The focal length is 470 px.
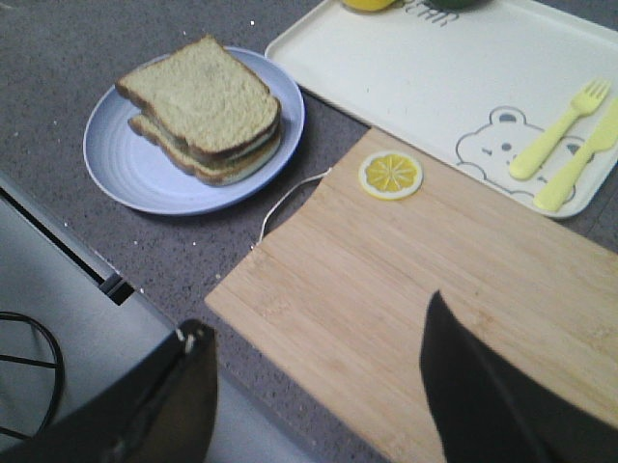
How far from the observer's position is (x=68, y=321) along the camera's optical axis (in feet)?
4.33

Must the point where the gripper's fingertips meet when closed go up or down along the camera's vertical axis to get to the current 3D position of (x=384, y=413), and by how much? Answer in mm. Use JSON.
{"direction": "down", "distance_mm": 104}

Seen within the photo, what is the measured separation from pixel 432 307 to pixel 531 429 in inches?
2.87

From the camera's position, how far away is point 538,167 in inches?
17.51

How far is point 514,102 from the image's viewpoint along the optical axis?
0.49m

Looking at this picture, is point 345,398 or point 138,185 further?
point 138,185

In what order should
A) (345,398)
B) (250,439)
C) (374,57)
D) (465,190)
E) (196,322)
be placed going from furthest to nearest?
1. (250,439)
2. (374,57)
3. (465,190)
4. (345,398)
5. (196,322)

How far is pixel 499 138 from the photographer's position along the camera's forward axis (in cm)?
46.8

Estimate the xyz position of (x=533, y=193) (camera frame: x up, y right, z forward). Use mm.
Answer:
(24, 205, 432)

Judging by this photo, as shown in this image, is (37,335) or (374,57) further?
(37,335)

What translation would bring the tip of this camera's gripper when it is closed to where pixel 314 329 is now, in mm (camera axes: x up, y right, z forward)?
(-54, 4, 256)

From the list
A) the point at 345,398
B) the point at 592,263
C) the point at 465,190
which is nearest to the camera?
the point at 345,398

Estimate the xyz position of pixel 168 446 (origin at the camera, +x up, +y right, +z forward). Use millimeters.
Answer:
(-40, -24, 84)

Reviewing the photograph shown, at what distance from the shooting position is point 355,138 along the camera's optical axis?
48.9 cm

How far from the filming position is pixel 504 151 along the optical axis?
1.507 ft

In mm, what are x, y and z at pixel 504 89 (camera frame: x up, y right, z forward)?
(138, 208, 503)

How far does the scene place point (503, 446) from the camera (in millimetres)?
71

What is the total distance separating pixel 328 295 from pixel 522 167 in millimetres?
219

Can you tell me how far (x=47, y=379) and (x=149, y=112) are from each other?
106.8 cm

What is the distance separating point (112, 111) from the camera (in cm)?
51.5

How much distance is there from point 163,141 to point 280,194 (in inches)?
5.19

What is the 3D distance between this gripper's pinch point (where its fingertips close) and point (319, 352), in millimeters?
256

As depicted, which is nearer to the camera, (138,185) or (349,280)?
(349,280)

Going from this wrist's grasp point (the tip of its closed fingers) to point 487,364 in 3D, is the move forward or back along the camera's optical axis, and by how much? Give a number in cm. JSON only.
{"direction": "back", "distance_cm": 3.0}

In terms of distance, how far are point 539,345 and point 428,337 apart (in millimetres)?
290

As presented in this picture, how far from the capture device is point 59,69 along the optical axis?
1.928ft

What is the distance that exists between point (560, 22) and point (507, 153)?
0.21 meters
